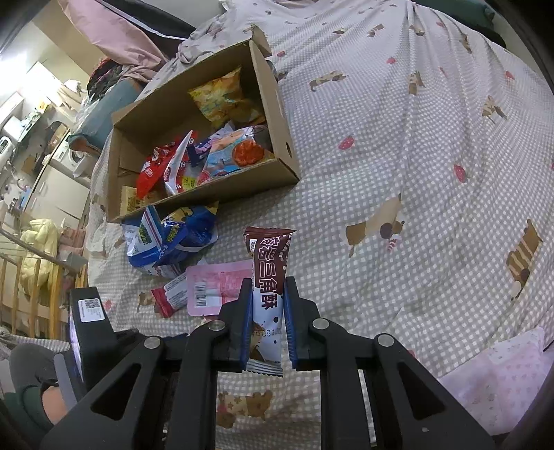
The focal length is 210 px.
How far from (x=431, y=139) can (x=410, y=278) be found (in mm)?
157

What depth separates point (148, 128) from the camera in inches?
12.45

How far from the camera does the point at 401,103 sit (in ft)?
0.676

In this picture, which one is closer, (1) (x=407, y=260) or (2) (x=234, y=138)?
(1) (x=407, y=260)

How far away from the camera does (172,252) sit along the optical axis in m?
0.210

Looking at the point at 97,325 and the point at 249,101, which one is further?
the point at 249,101

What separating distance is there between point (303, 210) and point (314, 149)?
0.290ft

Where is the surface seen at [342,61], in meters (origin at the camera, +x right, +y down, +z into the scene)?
(0.139, -0.319, 0.289)

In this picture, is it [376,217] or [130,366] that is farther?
[376,217]

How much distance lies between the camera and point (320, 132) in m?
0.257

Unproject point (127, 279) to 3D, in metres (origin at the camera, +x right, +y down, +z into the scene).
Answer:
(-0.241, 0.084, 0.301)

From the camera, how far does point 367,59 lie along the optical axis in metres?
0.259

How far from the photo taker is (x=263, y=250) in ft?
0.356

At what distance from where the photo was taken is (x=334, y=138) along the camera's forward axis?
24.3 cm

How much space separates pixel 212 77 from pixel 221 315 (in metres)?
0.302

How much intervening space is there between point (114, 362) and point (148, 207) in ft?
0.601

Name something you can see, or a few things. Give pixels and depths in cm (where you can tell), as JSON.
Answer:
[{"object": "washing machine", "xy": [69, 159]}, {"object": "checked bedspread", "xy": [415, 172], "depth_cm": 17.1}, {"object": "pink cloth", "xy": [495, 374]}, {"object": "cardboard box", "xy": [277, 104]}, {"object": "brown-and-white wafer bar", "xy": [268, 277], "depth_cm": 10.4}]

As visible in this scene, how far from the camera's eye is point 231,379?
0.570ft
